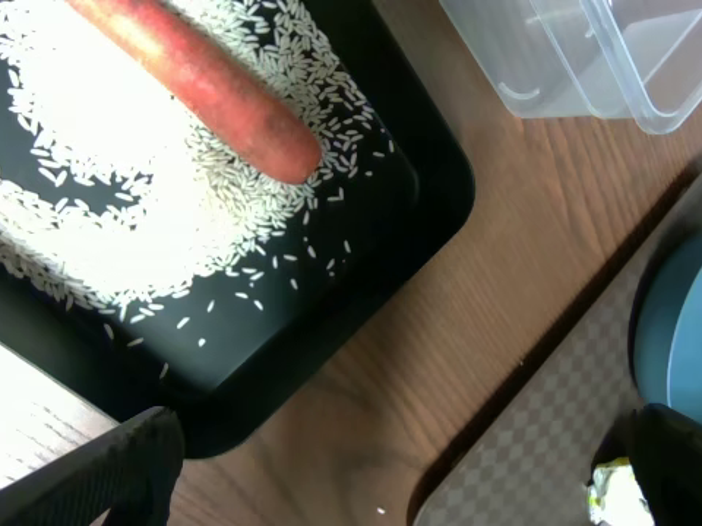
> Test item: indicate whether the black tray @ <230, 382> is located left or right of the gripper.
left
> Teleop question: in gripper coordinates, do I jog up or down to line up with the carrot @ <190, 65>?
up
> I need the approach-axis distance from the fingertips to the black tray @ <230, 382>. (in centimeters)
11.2 cm
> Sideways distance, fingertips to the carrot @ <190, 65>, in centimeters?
left 8.2 cm
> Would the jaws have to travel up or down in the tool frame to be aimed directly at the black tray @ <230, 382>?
down
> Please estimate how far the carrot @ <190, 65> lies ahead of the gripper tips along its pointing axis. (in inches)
4.9 in
